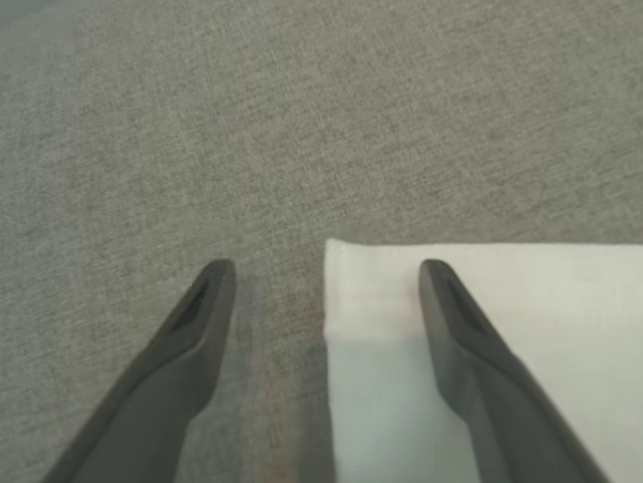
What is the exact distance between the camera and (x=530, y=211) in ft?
0.37

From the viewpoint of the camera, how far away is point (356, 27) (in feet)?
0.46

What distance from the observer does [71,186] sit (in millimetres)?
133

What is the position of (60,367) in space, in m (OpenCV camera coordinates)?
(-0.066, 0.032, 0.114)

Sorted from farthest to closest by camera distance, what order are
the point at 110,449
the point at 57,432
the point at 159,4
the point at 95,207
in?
1. the point at 159,4
2. the point at 95,207
3. the point at 57,432
4. the point at 110,449

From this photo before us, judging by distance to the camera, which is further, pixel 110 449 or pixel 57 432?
pixel 57 432

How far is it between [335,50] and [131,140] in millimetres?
66

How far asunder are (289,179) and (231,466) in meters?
0.07

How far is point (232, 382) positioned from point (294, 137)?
6.7cm

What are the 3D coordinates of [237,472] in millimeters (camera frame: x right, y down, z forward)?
(-19, 51, 101)

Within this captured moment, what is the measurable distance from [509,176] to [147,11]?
0.13 meters

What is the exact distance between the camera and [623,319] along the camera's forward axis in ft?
0.33

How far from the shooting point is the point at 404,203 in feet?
0.38

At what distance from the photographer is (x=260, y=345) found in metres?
0.11

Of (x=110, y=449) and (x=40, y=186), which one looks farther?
(x=40, y=186)

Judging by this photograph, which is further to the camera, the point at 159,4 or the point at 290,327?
the point at 159,4

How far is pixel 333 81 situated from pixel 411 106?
0.02 m

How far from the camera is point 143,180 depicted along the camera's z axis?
0.426 feet

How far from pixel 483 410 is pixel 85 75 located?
154 mm

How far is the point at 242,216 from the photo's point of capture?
12.1cm

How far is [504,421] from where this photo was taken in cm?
6.8

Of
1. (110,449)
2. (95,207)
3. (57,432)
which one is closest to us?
(110,449)

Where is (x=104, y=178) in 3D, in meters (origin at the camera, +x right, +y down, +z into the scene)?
(-0.063, -0.018, 0.132)
